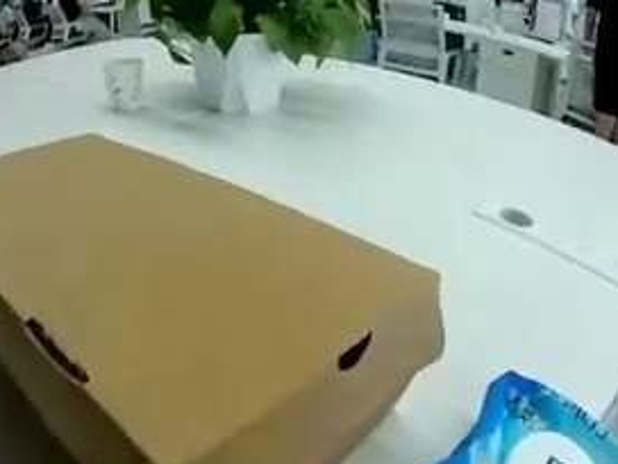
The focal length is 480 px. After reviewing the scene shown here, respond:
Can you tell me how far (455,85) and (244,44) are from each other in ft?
9.804

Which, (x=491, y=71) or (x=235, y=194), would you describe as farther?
(x=491, y=71)

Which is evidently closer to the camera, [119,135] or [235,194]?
[235,194]

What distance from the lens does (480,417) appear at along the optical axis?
0.705 ft

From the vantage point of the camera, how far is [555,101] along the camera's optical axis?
289.7 centimetres

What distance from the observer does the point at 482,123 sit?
81.1 cm

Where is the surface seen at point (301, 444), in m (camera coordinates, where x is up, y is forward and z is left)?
(-0.066, 0.141, 0.000)

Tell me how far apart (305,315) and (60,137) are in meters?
0.617

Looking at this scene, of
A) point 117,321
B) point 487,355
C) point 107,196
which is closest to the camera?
point 117,321

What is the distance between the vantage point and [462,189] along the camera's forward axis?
540 millimetres

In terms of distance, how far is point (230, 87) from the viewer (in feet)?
2.321

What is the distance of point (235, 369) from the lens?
132mm

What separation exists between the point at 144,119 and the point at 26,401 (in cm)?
55.3

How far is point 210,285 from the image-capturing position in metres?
0.167

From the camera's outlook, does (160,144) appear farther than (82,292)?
Yes

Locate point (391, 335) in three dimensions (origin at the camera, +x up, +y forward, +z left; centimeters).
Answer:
(-3.7, 17.3, -3.1)

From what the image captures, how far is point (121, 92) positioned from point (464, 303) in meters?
0.634

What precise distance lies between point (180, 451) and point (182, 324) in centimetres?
4.9

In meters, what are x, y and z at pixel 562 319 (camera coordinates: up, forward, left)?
(-0.063, 0.348, -0.210)

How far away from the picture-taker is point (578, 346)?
32.1 cm

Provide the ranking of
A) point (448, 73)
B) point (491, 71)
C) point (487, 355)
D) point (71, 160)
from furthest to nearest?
point (448, 73) → point (491, 71) → point (487, 355) → point (71, 160)

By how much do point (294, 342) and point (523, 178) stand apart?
55.0 cm

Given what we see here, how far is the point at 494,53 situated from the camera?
2852 millimetres
